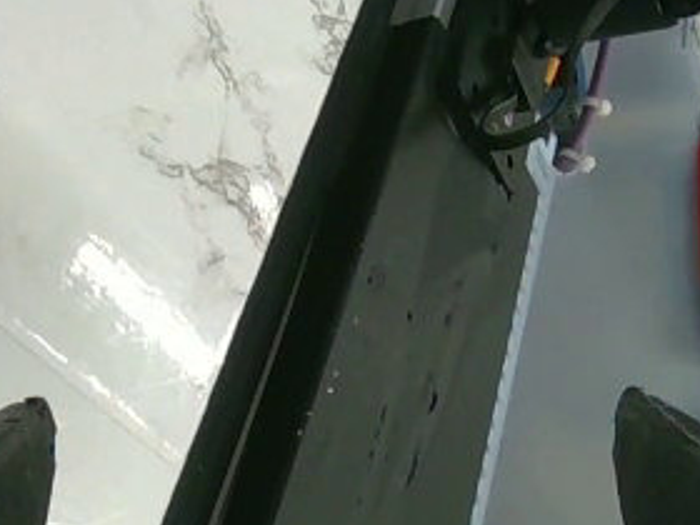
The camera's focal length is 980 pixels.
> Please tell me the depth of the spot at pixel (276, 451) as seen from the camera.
Approximately 10.7 inches.
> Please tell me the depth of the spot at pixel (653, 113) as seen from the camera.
Approximately 26.1 inches.
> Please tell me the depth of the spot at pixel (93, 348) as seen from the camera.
Approximately 8.3 inches.
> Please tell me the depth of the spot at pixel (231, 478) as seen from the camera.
Approximately 10.3 inches.
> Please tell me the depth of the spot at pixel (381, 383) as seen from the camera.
Approximately 12.4 inches.
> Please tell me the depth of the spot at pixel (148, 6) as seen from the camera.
Approximately 9.2 inches.
